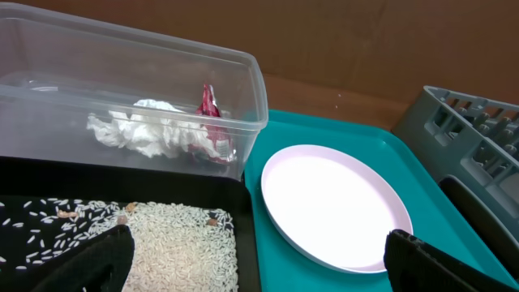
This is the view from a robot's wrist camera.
The arm's lateral step to align the jaws with the black tray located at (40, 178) is twenty centimetres to the left.
The gap from the gripper tips to the plate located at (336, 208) is around twenty-five centimetres.
Along the gripper's pointing direction, the black tray lies ahead of the fingertips by thirteen centimetres.
